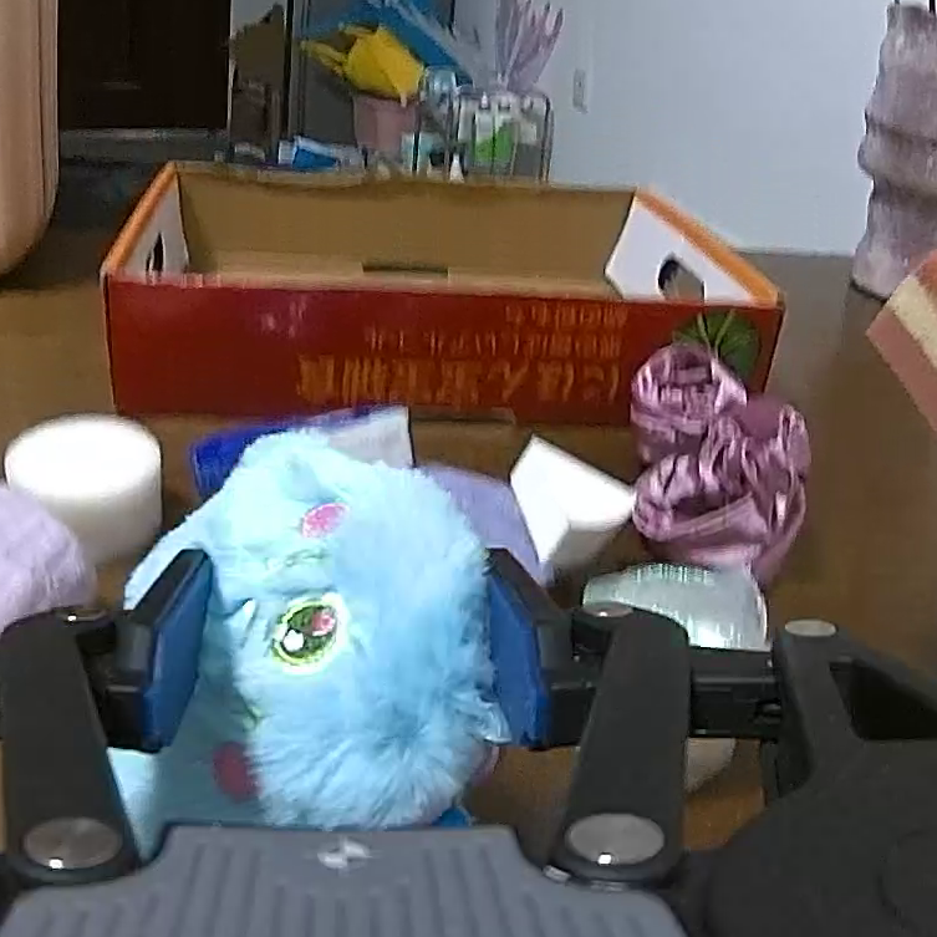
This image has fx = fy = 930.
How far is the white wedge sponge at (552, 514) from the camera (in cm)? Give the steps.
Actual span ~ 3.8 cm
Opposite edges: (512, 492), (607, 545)
Span in pixels = sqrt((607 - 512)**2 + (545 - 492)**2) = 109 px
Distance = focal length * actual span / span in pixels = 930 * 3.8 / 109 = 32.4 cm
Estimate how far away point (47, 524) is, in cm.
27.6
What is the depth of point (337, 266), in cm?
63.7
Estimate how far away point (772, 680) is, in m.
0.092
